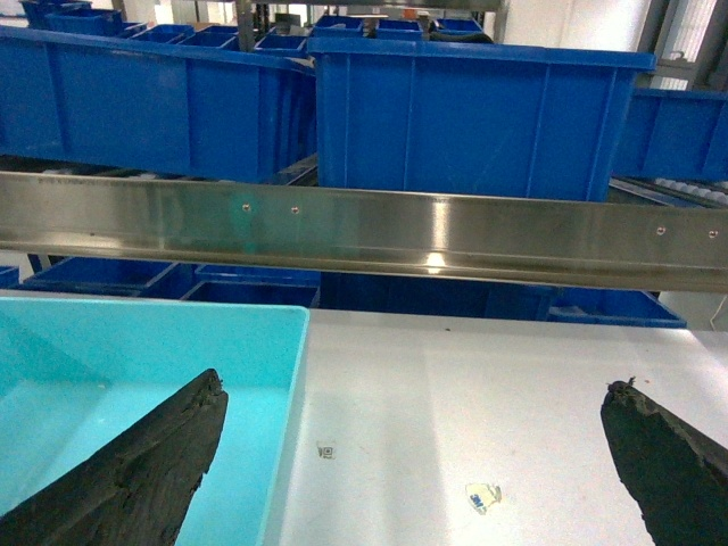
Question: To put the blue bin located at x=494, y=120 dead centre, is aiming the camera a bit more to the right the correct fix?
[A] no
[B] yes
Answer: B

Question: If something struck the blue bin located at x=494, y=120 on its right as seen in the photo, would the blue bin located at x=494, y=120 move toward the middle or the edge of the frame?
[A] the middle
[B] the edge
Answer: A

